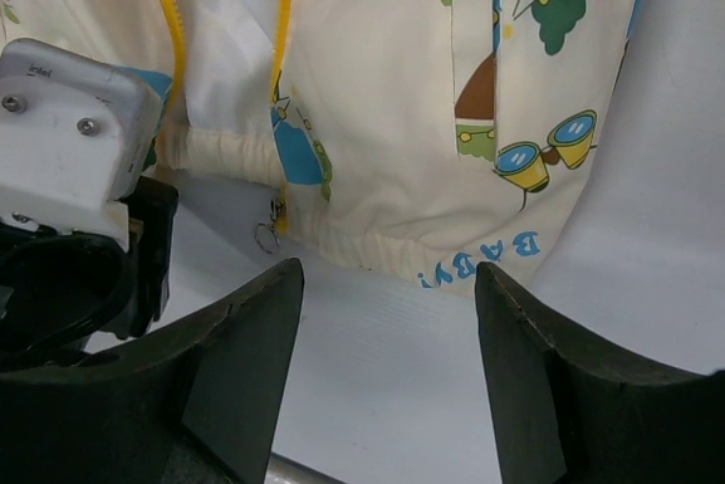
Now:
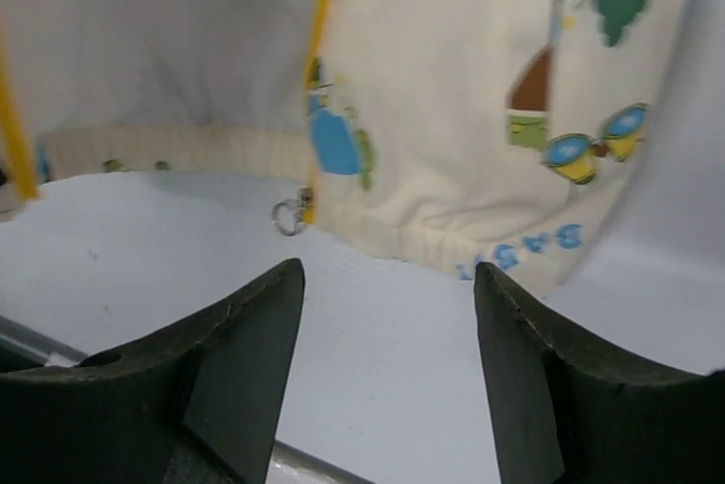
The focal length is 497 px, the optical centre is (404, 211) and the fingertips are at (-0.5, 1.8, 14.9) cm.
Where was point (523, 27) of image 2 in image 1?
[465, 37]
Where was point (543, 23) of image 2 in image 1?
[485, 32]
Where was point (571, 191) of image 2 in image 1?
[524, 199]
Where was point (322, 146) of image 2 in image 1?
[285, 157]
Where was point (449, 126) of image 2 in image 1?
[401, 138]
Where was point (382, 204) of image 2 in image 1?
[343, 214]
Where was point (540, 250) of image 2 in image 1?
[499, 258]
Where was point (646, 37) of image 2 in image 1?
[589, 43]
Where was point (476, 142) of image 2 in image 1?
[428, 152]
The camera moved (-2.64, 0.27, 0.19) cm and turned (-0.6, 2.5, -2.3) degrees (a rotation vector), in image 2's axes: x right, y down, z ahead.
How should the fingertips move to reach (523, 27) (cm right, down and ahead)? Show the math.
In image 1: (465, 37)
Lens distortion: small
Corrected for the turn = (465, 37) rotated by (0.6, -2.5, 2.3) degrees = (450, 34)
Parallax in x = 450 - 523 = -73 px
Pixels from centre = 450 - 404 = 46 px
Depth = (focal length * move right - pixels from centre * move ahead) / parallax = (497 * (-2.64) - 46 * 0.19) / (-73) = (-1312.08 - 8.74) / (-73) = -1320.82 / (-73) = 18.1 cm
Right of the camera = (x - centre x) * depth / focal length = (523 - 404) * 18.1 / 497 = 4.3 cm
Down from the camera = (y - centre y) * depth / focal length = (27 - 211) * 18.1 / 497 = -6.7 cm
Offset = (right, down, depth) - fingertips = (4.3, -6.7, 18.1) - (-0.5, 1.8, 14.9) = (4.8, -8.5, 3.2) cm
Between the fingers? no
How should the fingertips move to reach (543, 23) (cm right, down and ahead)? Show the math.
In image 1: (485, 32)
Lens distortion: small
Corrected for the turn = (485, 32) rotated by (0.6, -2.5, 2.3) degrees = (470, 30)
Parallax in x = 470 - 543 = -73 px
Pixels from centre = 470 - 404 = 66 px
Depth = (focal length * move right - pixels from centre * move ahead) / parallax = (497 * (-2.64) - 66 * 0.19) / (-73) = (-1312.08 - 12.54) / (-73) = -1324.62 / (-73) = 18.1 cm
Right of the camera = (x - centre x) * depth / focal length = (543 - 404) * 18.1 / 497 = 5.1 cm
Down from the camera = (y - centre y) * depth / focal length = (23 - 211) * 18.1 / 497 = -6.8 cm
Offset = (right, down, depth) - fingertips = (5.1, -6.8, 18.1) - (-0.5, 1.8, 14.9) = (5.6, -8.6, 3.2) cm
Between the fingers? no
